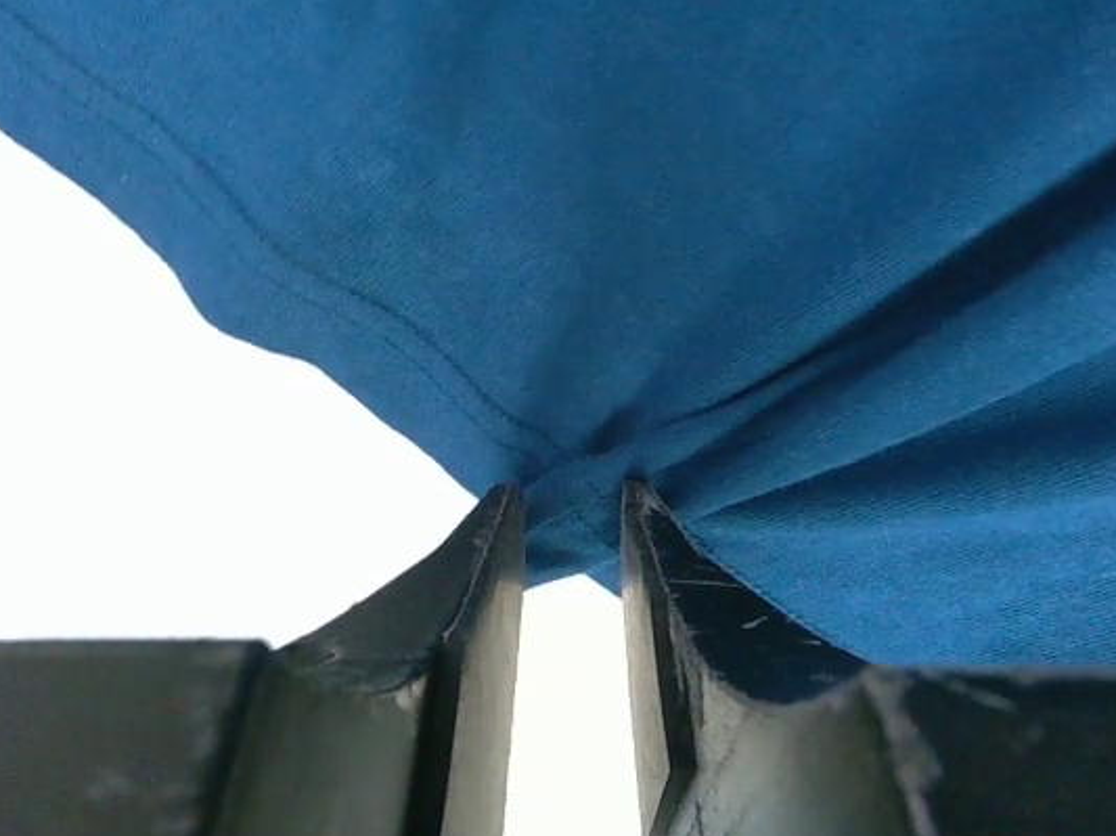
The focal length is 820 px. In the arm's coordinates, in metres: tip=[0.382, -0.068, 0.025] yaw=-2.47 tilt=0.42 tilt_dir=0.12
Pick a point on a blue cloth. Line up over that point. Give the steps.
Blue cloth: at (796, 208)
Where the gripper would land: (576, 488)
Error right in the image: about 0.030 m
Error up in the image: about 0.057 m
Image right, in the arm's axes = (cos(yaw), sin(yaw)) = (cos(-2.47), sin(-2.47)) = (-0.783, -0.622)
Image up, in the arm's axes = (-sin(yaw), cos(yaw)) = (0.622, -0.783)
Move = error right * image right + error up * image up = 0.030 * (-0.783, -0.622) + 0.057 * (0.622, -0.783) = (0.012, -0.063) m
Target = tip + move = (0.382, -0.068) + (0.012, -0.063) = (0.394, -0.131) m
Distance to move = sqrt(0.012^2 + (-0.063)^2) = 0.064 m
Lined up before moving (within 0.02 m)? 0.064 >= 0.02, so no
